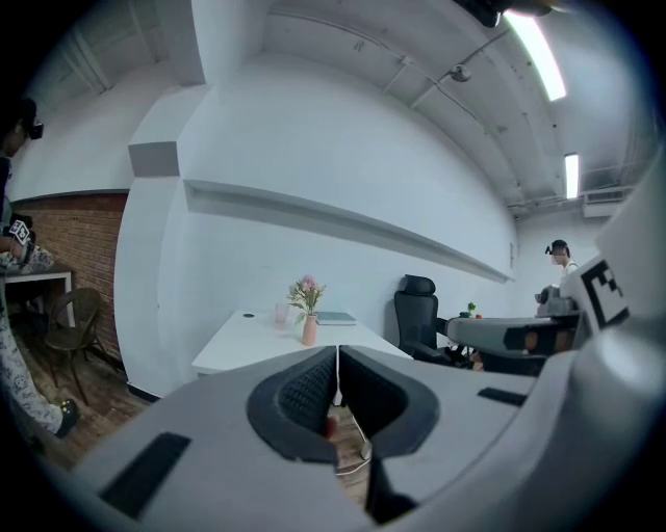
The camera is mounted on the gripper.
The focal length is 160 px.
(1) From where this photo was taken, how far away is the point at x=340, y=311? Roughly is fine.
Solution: 1122 mm.
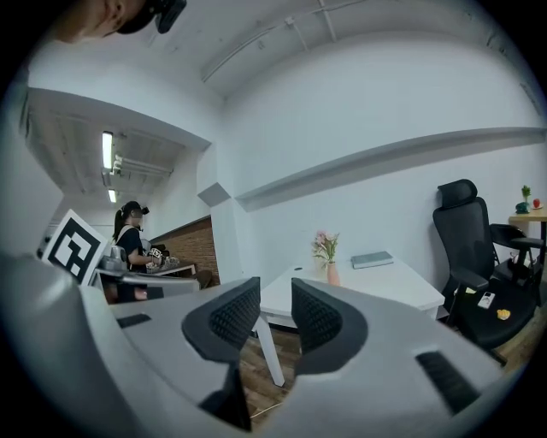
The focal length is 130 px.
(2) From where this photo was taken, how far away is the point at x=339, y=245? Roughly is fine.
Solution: 910 mm.
